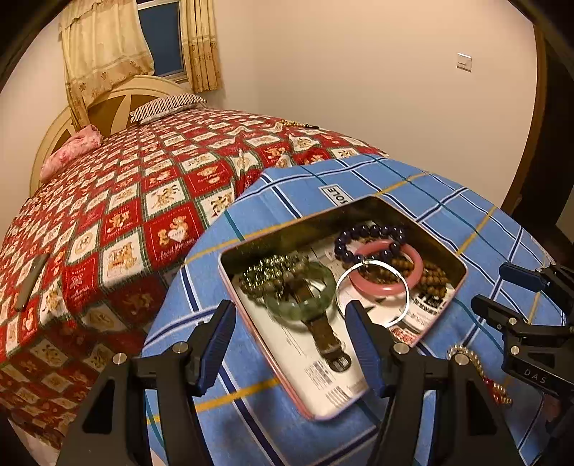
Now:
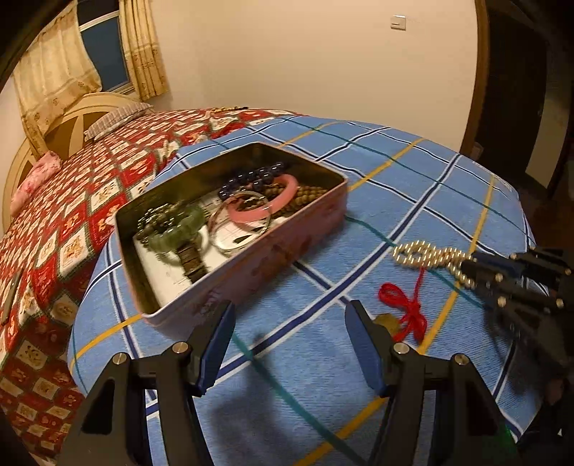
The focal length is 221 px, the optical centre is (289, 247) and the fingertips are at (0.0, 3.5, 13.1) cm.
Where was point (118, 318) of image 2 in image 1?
[224, 387]
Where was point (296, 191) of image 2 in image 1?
[422, 269]
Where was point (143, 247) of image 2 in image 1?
[248, 298]
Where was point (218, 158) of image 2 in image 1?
[336, 209]
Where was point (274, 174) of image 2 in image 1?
[400, 243]
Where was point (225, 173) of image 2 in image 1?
[335, 221]
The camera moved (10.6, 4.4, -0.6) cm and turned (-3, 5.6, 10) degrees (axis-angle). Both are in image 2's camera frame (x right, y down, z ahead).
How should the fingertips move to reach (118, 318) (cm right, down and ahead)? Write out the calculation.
In image 1: (224, 387)
Lens distortion: too large to triangulate
Depth by eye ~ 14.2 cm
Right of the camera ~ -14.9 cm
Down from the camera ~ 6.2 cm
From the fingertips = (right, down, depth) - fingertips = (-14.9, 6.2, 14.2) - (0.0, 3.5, 13.1) = (-14.9, 2.7, 1.1) cm
Would the fingertips close on that exact spot? no
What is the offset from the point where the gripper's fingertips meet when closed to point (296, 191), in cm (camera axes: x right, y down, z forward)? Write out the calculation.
In image 1: (422, 269)
Lens distortion: too large to triangulate
Depth by eye ~ 20.6 cm
Right of the camera = (x - centre x) * depth / focal length = (296 - 289) * 20.6 / 221 = 0.7 cm
Down from the camera = (y - centre y) * depth / focal length = (191 - 247) * 20.6 / 221 = -5.2 cm
From the fingertips = (right, down, depth) - fingertips = (0.7, -5.2, 20.6) - (0.0, 3.5, 13.1) = (0.7, -8.7, 7.5) cm
Would the fingertips close on that exact spot? no
